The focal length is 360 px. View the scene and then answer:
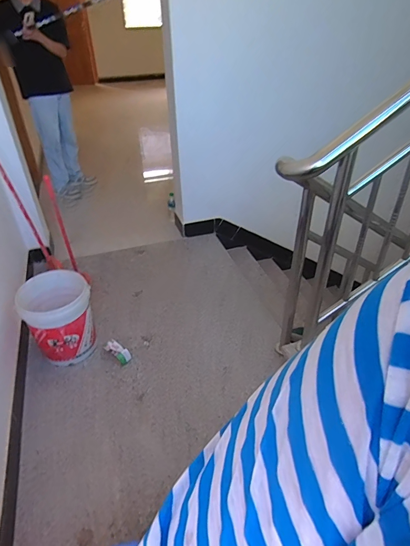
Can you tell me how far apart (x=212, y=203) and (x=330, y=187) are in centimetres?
140.2

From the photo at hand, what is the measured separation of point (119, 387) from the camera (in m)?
1.56

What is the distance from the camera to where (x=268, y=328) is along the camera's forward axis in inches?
73.04

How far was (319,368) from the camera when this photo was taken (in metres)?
0.16

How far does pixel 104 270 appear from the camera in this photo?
7.268ft

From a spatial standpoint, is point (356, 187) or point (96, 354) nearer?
point (356, 187)

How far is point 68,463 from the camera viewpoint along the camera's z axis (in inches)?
51.24

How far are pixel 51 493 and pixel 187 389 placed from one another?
0.60 meters

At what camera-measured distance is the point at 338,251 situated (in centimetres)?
145.9

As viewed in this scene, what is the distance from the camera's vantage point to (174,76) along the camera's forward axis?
200.2 centimetres

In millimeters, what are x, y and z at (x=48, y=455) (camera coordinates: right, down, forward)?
(-574, 670, 1319)

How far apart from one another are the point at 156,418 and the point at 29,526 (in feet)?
1.71

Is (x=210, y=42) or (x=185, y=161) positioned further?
(x=185, y=161)

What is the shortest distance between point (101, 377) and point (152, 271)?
818 mm

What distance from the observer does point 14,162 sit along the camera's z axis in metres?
1.91

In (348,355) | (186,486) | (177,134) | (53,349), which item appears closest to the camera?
(348,355)

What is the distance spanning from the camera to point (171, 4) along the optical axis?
1.76 meters

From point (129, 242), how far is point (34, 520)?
1.92m

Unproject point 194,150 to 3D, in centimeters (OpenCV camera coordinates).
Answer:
(-6.7, -80.0, 235.1)

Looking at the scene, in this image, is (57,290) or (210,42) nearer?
(57,290)

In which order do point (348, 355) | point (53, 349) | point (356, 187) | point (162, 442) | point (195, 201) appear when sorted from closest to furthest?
point (348, 355), point (356, 187), point (162, 442), point (53, 349), point (195, 201)

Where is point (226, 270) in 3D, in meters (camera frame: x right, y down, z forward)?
(0.131, -0.015, 2.215)

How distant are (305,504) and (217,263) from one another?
2.15 m
